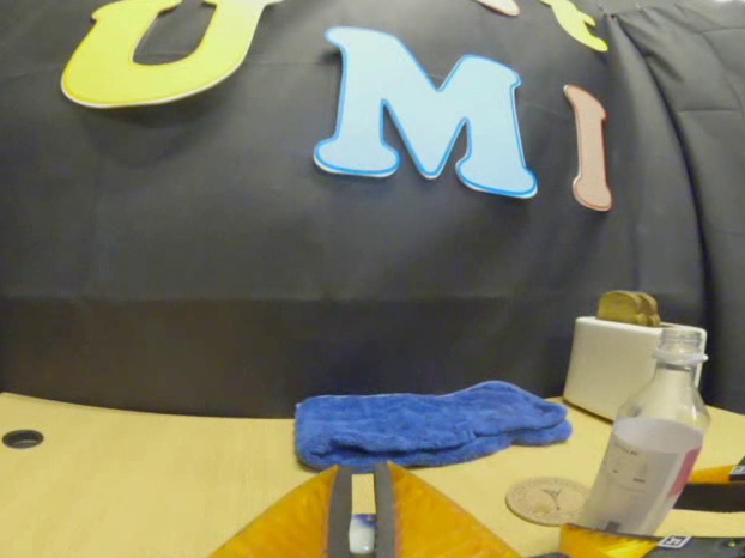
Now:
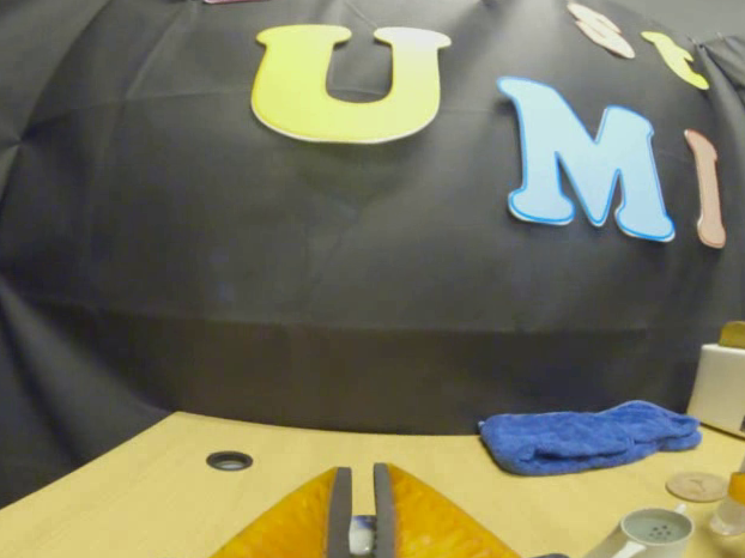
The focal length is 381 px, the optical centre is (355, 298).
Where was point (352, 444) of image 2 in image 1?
[152, 426]
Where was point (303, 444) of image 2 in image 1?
[99, 424]
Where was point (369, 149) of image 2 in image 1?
[165, 110]
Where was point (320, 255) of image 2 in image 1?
[105, 224]
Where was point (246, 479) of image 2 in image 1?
[35, 457]
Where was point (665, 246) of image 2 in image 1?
[525, 204]
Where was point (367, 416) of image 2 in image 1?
[166, 397]
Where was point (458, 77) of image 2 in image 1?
[285, 32]
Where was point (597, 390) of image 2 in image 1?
[438, 369]
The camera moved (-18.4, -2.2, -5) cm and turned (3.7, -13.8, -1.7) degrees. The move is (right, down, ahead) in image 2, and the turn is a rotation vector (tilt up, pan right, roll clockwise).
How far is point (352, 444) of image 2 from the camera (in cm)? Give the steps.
Match in image 1: (152, 426)
Lens distortion: too large to triangulate
Depth ~ 55.8 cm
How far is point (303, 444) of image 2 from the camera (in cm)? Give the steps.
Match in image 1: (99, 424)
Lens distortion: too large to triangulate
Depth ~ 54.1 cm
